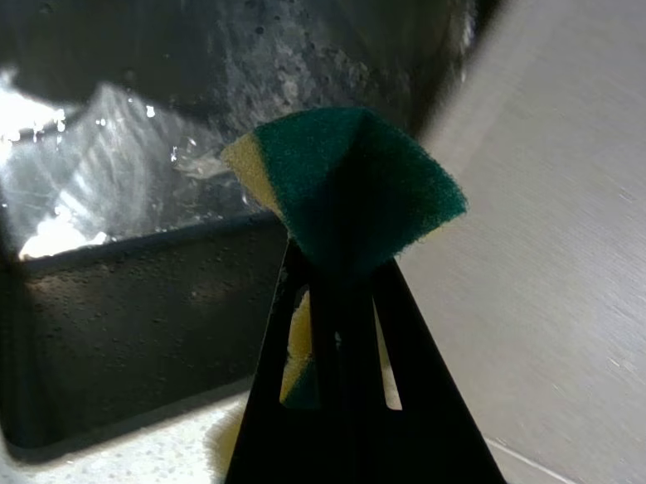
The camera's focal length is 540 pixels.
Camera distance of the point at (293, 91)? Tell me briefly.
The depth of the point at (293, 91) is 495 millimetres.
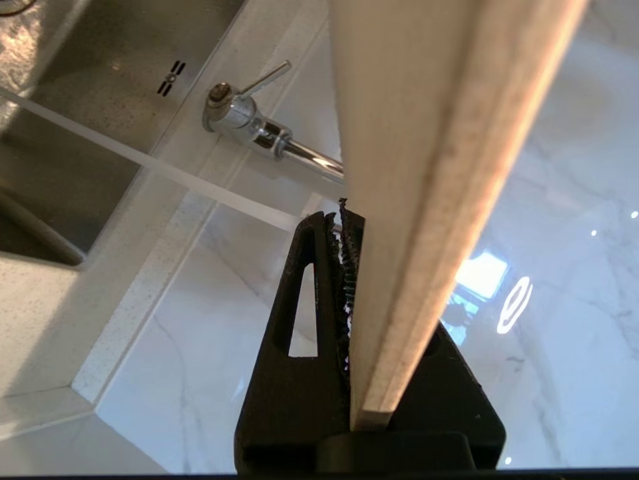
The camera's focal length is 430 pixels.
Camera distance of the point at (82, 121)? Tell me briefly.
The depth of the point at (82, 121) is 521 millimetres.
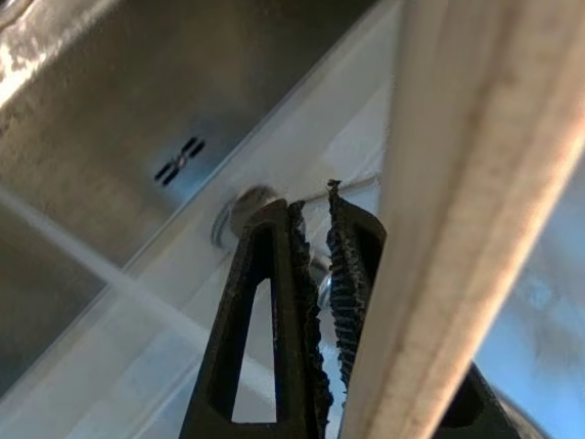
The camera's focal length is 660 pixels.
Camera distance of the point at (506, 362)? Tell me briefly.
The depth of the point at (506, 362) is 578 millimetres.
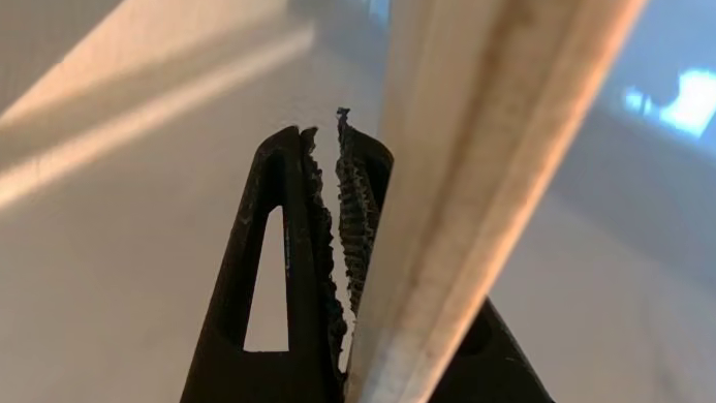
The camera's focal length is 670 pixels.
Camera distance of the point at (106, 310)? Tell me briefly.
The depth of the point at (106, 310) is 310 millimetres.
